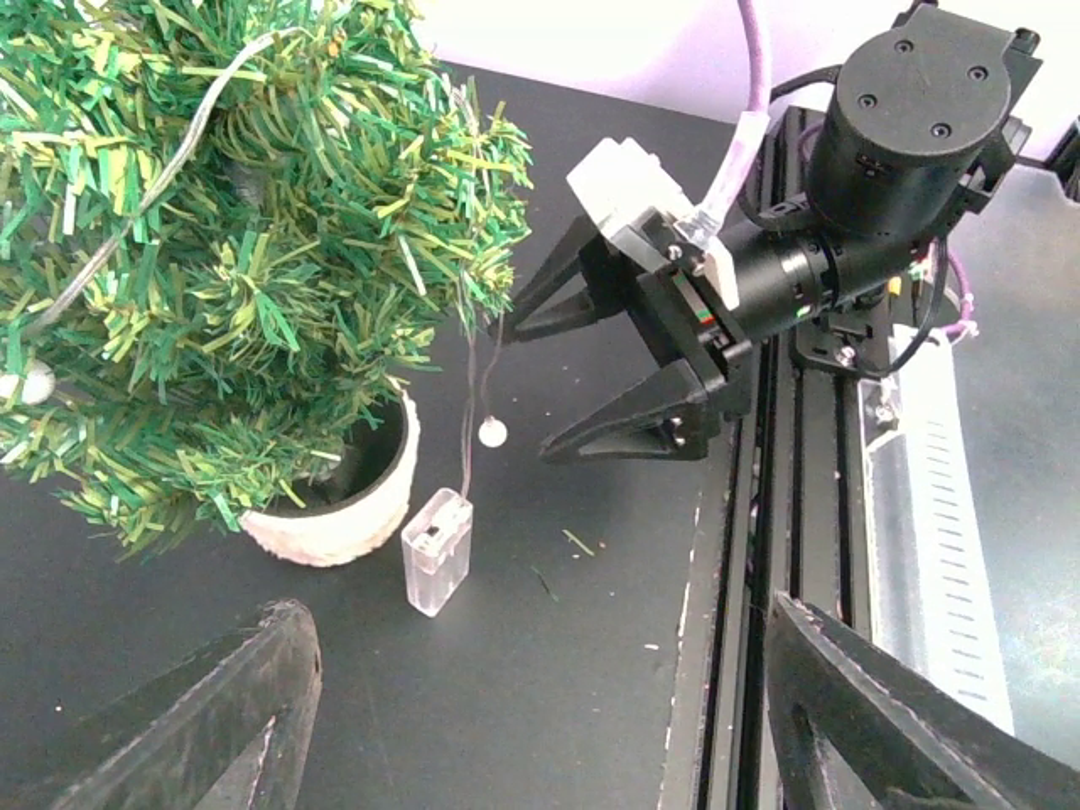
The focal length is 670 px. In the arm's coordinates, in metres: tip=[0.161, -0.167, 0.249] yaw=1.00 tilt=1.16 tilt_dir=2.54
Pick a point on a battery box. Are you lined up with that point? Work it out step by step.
Battery box: pixel (436, 550)
Going straight down, the gripper lands: below the image
Offset right in the image ≈ -0.037 m
Offset up in the image ≈ 0.102 m
Image right, in the arm's axes = (cos(yaw), sin(yaw)) = (cos(1.00), sin(1.00)) = (0.540, 0.841)
Image up, in the arm's axes = (-sin(yaw), cos(yaw)) = (-0.841, 0.540)
Move = offset right × image right + offset up × image up = -0.037 × (0.540, 0.841) + 0.102 × (-0.841, 0.540) = (-0.106, 0.024) m
Target = tip + move = (0.161, -0.167) + (-0.106, 0.024) = (0.055, -0.143) m
Length of the move = √((-0.106)² + 0.024²) = 0.109 m
Lined up (within 0.02 m)? 0.109 ≥ 0.02, so no
